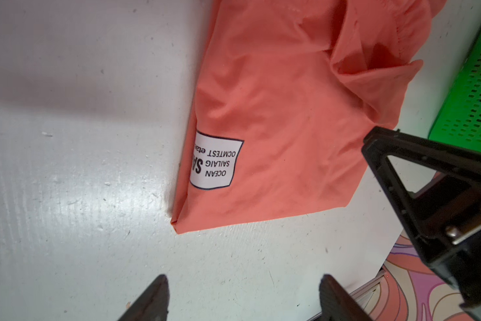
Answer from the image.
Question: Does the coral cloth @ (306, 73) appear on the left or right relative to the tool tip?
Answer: right

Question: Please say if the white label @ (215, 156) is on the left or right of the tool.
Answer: left

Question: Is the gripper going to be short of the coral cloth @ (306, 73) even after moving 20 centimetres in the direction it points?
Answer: nope

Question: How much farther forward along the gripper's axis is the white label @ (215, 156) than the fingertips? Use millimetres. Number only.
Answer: 74

